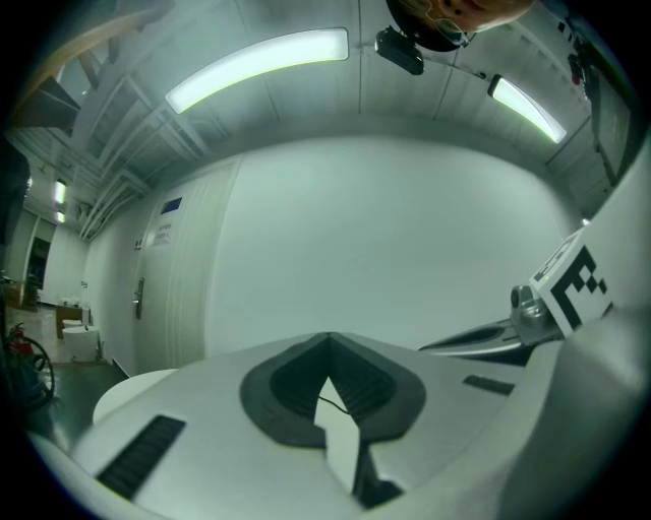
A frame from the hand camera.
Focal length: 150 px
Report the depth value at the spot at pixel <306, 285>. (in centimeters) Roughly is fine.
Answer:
about 61 centimeters
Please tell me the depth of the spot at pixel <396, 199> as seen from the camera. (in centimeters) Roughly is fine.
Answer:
about 68 centimeters
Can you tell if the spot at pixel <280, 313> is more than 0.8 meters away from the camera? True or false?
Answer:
false
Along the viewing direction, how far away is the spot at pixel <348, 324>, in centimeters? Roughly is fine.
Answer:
about 56 centimeters
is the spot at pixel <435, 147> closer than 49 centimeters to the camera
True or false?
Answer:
false
